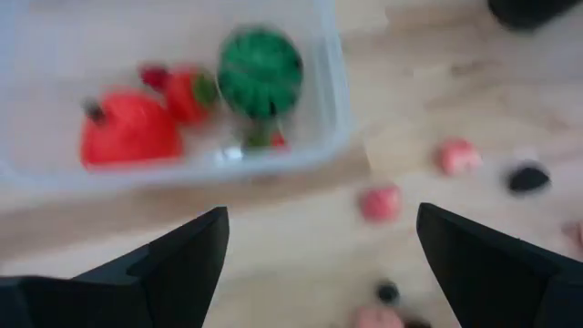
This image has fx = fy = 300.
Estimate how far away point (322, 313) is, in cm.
22.0
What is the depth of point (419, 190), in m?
0.247
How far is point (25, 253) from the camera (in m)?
0.209
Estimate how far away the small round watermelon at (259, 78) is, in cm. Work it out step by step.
Real size ≈ 6.4 cm
Edges: (254, 119), (267, 28)
Apparent size = sqrt((267 - 254)^2 + (119 - 28)^2) = 92 px
Distance = focal length * real size / apparent size = 300 * 6.4 / 92 = 20.9 cm
